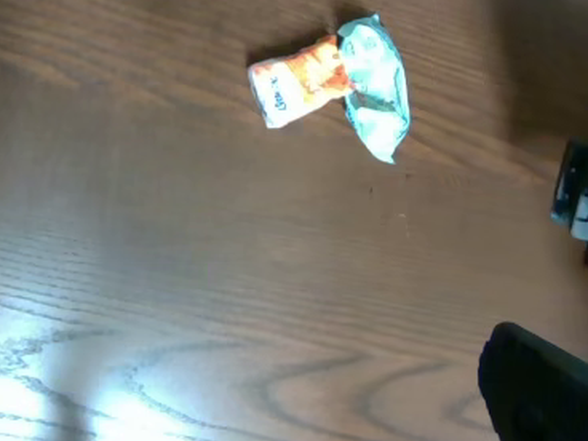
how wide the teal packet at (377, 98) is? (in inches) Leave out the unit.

1.7

